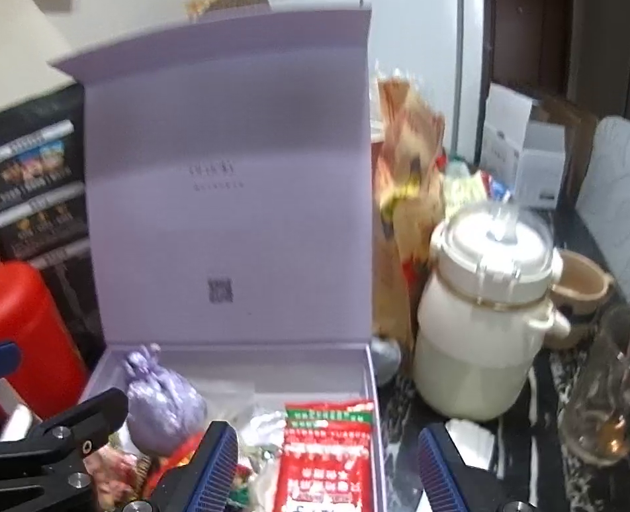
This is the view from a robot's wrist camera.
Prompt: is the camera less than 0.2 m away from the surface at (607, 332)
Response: nope

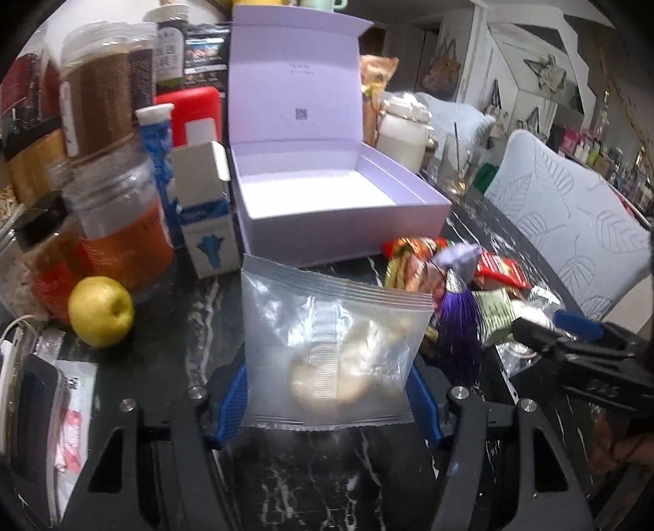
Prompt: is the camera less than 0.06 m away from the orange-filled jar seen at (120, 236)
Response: nope

